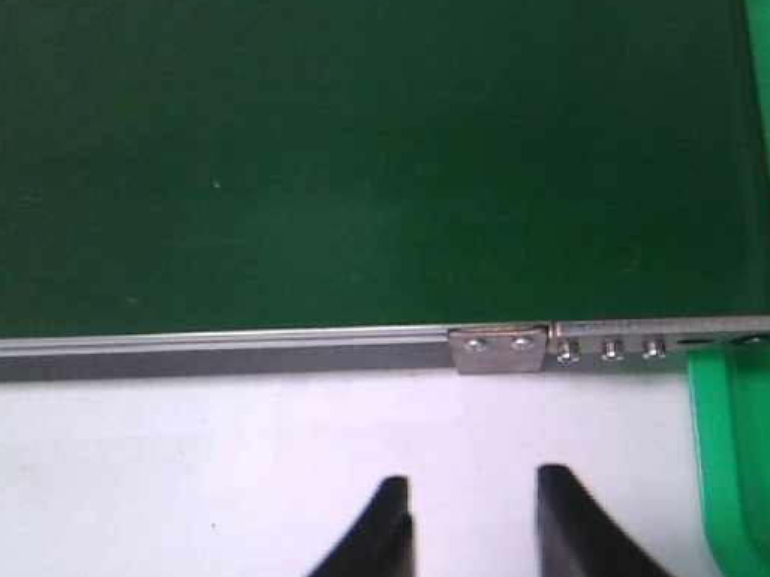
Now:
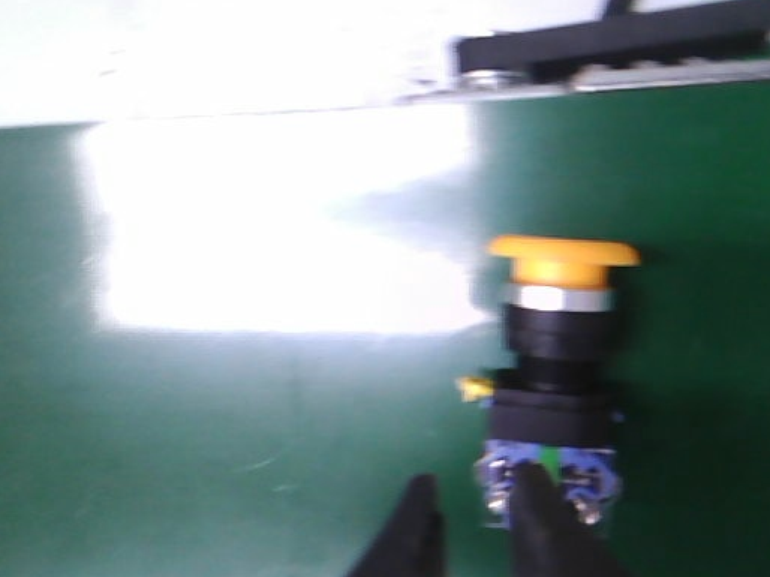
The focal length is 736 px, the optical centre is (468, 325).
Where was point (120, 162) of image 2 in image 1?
out of view
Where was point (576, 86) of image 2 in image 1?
out of view
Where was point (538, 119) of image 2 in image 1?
out of view
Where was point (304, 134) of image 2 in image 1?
out of view
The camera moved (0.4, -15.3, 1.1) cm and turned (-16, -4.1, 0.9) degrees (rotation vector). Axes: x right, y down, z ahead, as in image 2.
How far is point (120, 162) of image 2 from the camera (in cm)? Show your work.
Match in image 1: out of view, so can't triangulate
Depth ≈ 22.3 cm
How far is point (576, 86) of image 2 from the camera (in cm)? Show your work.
Match in image 1: out of view, so can't triangulate
Depth ≈ 21.2 cm
